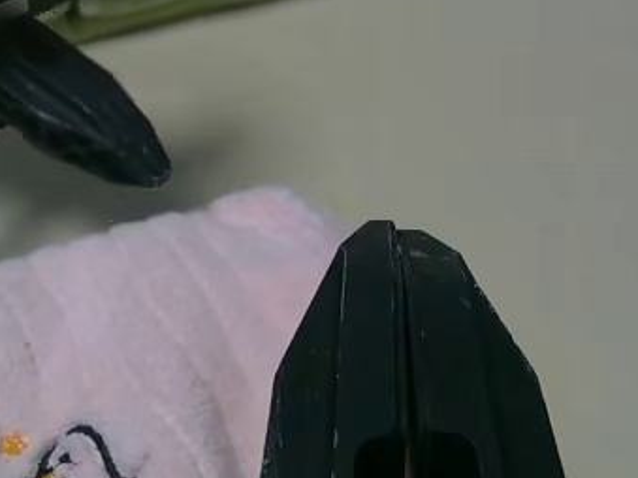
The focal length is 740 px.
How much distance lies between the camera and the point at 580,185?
29.8 cm

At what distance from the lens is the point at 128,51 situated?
15.10 inches

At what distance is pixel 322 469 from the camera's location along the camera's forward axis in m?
0.076

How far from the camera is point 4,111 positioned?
0.247 meters

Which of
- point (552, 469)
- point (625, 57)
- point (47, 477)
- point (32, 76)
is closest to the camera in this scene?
point (552, 469)

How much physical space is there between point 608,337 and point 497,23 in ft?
0.738

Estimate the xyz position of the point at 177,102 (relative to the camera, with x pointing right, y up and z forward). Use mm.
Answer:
(-67, 65, 345)

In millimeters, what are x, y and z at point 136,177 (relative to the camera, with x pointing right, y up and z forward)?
(-60, 20, 243)

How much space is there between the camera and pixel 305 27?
40.2 cm

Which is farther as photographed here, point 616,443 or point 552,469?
point 616,443

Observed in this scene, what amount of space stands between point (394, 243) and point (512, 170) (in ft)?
0.661

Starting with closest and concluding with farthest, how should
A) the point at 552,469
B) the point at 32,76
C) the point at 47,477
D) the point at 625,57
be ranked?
the point at 552,469
the point at 47,477
the point at 32,76
the point at 625,57

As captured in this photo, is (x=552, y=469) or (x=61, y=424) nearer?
(x=552, y=469)

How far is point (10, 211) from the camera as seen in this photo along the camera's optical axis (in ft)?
0.937

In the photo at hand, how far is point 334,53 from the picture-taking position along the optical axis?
0.379m

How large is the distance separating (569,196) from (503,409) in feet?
0.741

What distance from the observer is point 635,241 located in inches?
10.75

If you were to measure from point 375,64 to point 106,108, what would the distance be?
0.169 meters

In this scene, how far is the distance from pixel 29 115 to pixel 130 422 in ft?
0.378

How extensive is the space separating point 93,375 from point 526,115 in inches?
9.05

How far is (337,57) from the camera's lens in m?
0.376

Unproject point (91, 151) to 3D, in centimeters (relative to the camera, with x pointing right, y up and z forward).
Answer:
(-7.5, 2.9, 24.0)
